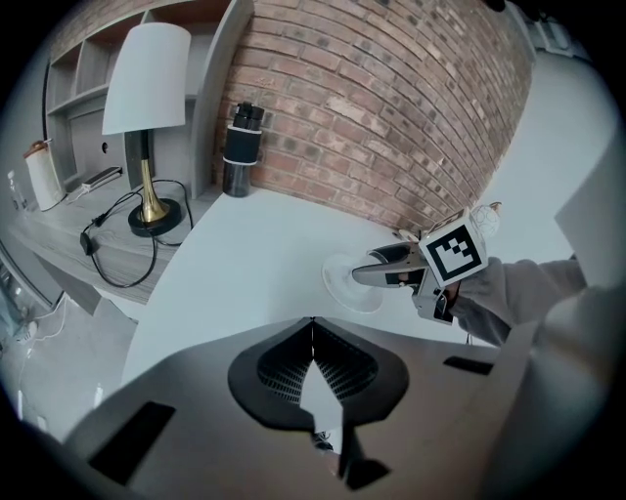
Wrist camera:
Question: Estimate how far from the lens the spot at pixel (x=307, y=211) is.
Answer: 19.0 inches

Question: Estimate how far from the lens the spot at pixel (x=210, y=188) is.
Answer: 16.4 inches

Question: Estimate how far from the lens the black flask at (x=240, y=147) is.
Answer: 11.8 inches

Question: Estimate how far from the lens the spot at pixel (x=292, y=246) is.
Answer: 12.9 inches

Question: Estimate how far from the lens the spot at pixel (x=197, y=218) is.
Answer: 12.1 inches

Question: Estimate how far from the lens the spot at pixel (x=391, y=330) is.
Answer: 9.5 inches

